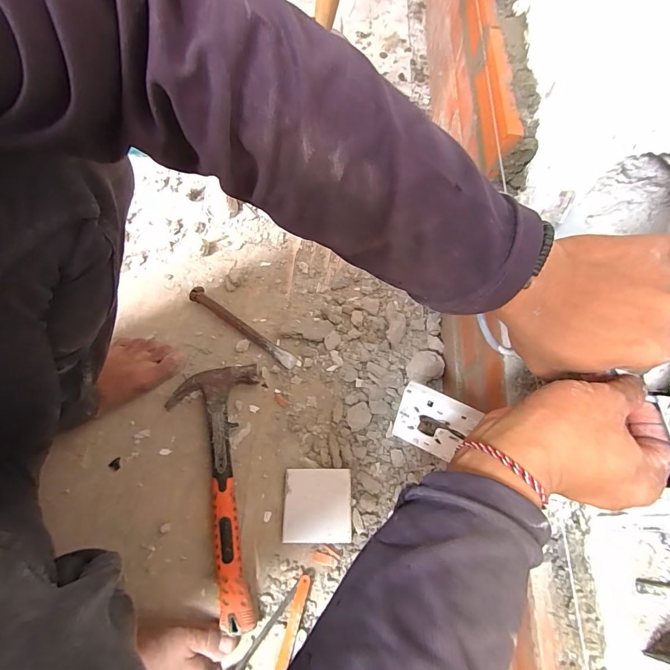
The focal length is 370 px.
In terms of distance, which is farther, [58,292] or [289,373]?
[289,373]

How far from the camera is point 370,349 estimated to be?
58.4 cm

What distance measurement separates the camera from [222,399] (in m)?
0.516

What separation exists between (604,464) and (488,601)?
3.84 inches

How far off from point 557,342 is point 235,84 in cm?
22.4

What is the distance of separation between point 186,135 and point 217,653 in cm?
49.3

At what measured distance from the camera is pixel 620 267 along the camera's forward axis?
0.220m

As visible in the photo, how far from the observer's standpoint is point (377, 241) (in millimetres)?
215

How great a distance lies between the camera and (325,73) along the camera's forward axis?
16.9cm

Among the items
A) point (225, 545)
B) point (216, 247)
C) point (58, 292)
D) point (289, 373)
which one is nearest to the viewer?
point (58, 292)

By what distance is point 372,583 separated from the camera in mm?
182

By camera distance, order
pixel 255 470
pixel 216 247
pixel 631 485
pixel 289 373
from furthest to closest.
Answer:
pixel 216 247 → pixel 289 373 → pixel 255 470 → pixel 631 485

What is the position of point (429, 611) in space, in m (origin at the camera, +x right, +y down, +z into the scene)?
(0.041, 0.120, 0.162)

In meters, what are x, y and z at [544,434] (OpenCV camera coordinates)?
(0.115, 0.055, 0.205)

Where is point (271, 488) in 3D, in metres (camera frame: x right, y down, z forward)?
(-0.083, 0.201, 0.489)

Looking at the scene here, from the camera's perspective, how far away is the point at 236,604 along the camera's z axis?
0.411 meters

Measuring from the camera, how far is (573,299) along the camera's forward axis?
0.721 ft

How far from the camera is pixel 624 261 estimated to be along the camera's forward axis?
0.721 ft

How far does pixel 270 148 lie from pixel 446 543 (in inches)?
8.21

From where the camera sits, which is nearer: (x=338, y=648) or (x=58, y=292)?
(x=338, y=648)

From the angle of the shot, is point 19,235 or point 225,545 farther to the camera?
point 225,545

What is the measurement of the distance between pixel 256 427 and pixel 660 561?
431mm

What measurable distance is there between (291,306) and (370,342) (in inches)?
5.68
